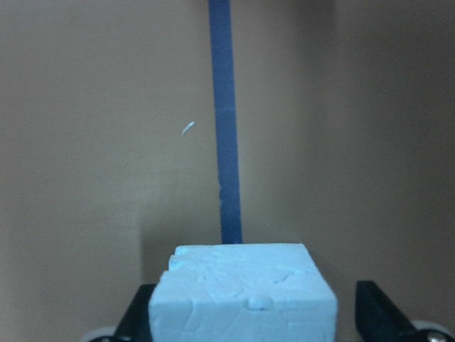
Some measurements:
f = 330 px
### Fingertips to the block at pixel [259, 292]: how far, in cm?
5.8 centimetres.

